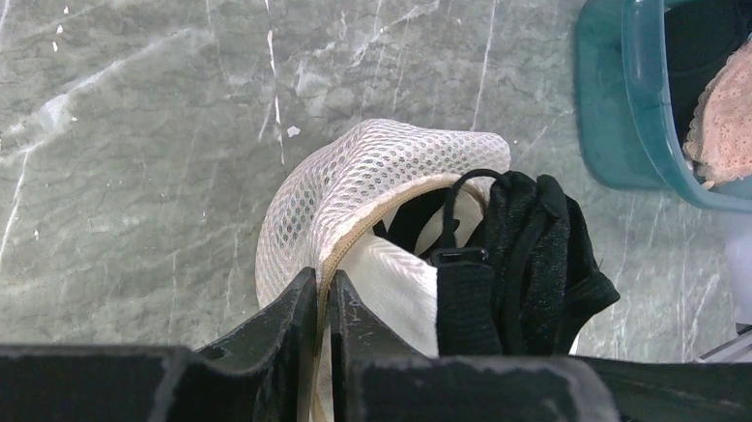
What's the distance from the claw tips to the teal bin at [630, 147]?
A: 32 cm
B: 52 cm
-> A
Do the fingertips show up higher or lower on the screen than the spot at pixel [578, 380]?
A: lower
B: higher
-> B
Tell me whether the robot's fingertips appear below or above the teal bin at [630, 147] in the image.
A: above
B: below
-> B
